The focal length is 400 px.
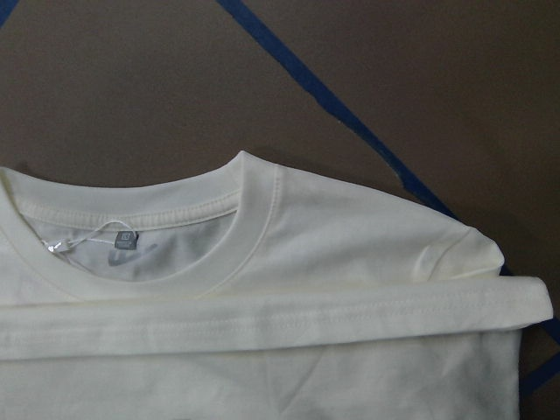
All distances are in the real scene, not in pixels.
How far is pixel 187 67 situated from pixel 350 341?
7.58 inches

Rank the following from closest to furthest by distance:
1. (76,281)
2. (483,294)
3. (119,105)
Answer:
(483,294), (119,105), (76,281)

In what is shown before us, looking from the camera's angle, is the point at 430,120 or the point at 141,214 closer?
the point at 430,120

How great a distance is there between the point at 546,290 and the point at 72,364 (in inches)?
12.02

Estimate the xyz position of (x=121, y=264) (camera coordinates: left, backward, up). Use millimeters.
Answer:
(107, -270, -37)

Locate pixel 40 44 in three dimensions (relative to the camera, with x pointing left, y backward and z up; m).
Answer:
(0.151, -0.253, 0.103)

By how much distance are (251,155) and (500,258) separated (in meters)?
0.15

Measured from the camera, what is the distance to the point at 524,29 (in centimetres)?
21.6

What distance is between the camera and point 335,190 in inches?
9.53

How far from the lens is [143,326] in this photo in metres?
0.27

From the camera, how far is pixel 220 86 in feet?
0.80

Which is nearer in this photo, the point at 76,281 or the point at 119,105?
the point at 119,105

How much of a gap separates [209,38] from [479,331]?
23.3cm

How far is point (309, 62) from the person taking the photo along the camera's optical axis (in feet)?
0.77

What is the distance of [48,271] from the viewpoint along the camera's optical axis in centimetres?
27.9

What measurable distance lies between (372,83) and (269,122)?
0.209ft

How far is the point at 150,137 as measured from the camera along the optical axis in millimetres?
253

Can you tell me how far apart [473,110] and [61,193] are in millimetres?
259

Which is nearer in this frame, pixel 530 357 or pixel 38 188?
pixel 530 357

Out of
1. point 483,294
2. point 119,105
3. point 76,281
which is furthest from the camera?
point 76,281

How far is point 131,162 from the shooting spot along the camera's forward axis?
0.26 m

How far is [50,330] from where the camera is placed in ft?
0.92

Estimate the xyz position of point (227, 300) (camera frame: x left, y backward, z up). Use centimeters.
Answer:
(3.4, -26.2, -6.0)
